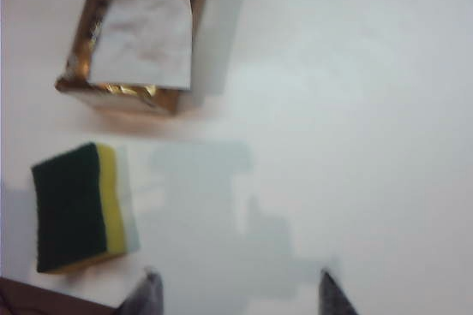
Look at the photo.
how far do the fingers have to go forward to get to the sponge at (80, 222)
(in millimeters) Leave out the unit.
179
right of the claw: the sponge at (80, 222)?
nope
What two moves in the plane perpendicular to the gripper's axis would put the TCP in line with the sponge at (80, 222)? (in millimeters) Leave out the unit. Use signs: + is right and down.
[-167, 170]
